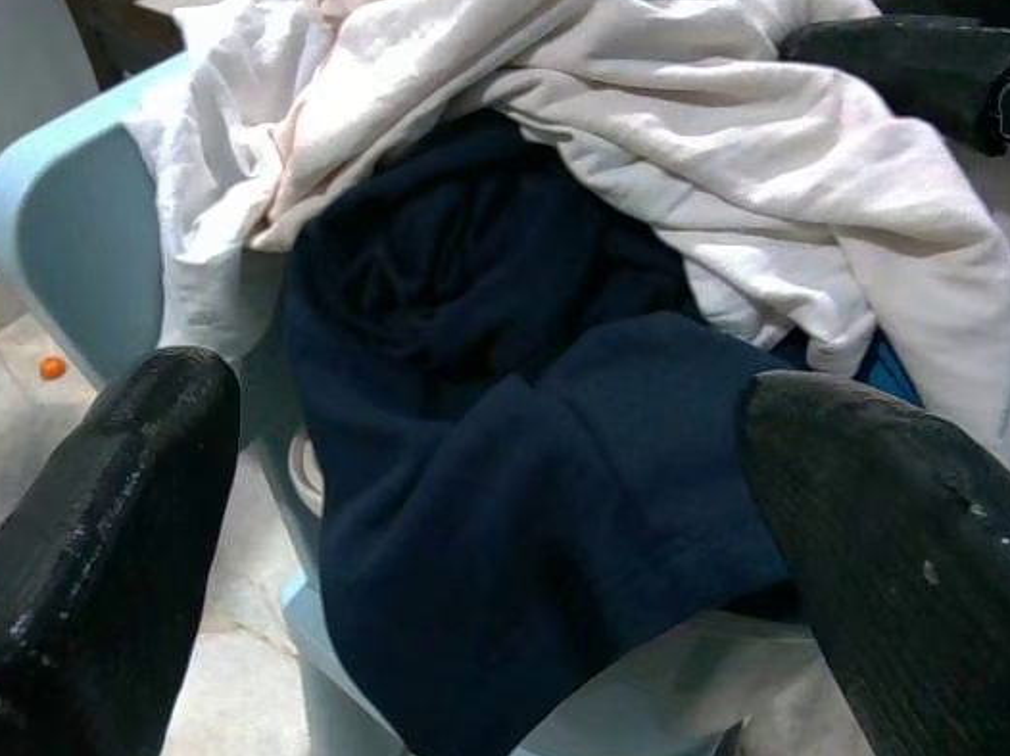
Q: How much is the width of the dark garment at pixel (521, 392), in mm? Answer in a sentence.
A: For the dark garment at pixel (521, 392), the width is 135 millimetres.
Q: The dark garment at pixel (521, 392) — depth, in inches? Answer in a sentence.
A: Relative to the camera, the dark garment at pixel (521, 392) sits at a depth of 8.2 inches.
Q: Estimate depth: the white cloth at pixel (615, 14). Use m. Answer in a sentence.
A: The white cloth at pixel (615, 14) lies at roughly 0.208 metres from the camera.
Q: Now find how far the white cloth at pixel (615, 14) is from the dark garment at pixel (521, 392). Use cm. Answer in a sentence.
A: Taking depth into account, the dark garment at pixel (521, 392) and the white cloth at pixel (615, 14) are 10.5 centimetres apart.
